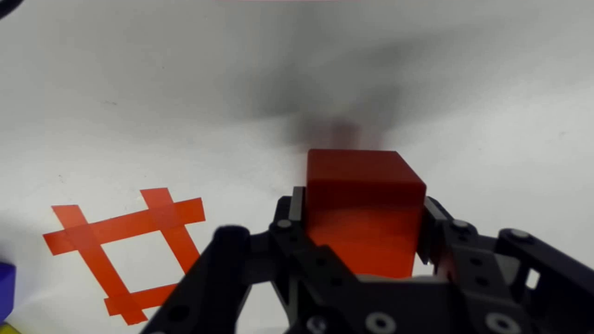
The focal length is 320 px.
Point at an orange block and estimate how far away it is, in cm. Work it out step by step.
Location: (366, 221)
Edge pixels: (305, 209), (422, 216)
Size in the image = √((422 − 305)² + (216 − 209)²) = 117 px
True size ≈ 5.1 cm
Distance = focal length × true size ÷ size in the image = 320 × 5.1 ÷ 117 = 13.9 cm
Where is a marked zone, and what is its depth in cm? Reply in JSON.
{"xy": [124, 227], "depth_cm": 22.3}
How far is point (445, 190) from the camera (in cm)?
21.3
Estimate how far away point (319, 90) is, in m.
0.19
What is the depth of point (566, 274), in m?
0.10
